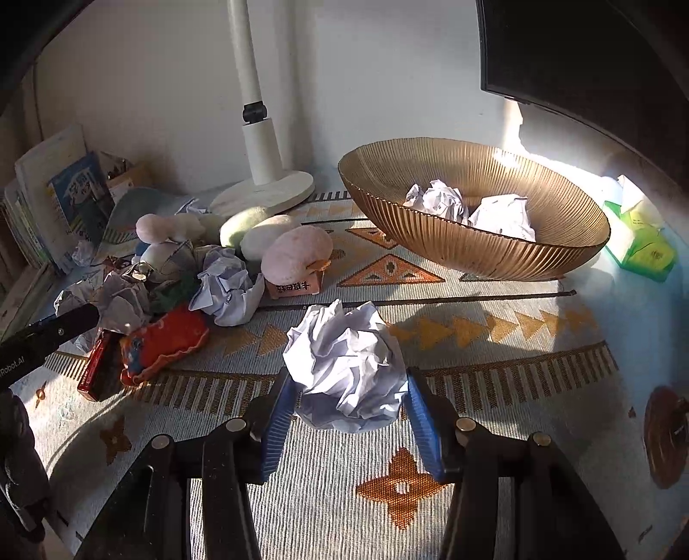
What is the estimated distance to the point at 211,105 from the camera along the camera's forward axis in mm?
313

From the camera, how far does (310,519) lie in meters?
0.097

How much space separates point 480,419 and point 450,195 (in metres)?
0.184

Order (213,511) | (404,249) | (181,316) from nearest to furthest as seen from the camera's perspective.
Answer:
(213,511) → (181,316) → (404,249)

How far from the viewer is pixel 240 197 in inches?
13.09

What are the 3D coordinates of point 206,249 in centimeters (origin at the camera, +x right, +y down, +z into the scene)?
(-11.2, -4.4, 18.7)

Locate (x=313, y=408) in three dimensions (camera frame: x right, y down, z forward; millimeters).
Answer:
(-14, 42, 103)

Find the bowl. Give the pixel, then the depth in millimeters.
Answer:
(430, 245), 154 millimeters

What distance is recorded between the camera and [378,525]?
9.3 cm

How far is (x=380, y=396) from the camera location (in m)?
0.100

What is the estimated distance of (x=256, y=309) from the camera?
7.82 inches

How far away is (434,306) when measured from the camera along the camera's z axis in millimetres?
186

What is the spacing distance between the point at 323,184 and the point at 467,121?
0.878ft

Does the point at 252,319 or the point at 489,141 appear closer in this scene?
the point at 252,319

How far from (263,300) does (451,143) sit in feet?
1.006

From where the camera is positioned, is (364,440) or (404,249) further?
(404,249)

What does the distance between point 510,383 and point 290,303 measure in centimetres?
16.5

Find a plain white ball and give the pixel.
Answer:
(344, 366)

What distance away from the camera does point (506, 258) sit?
12.8 cm
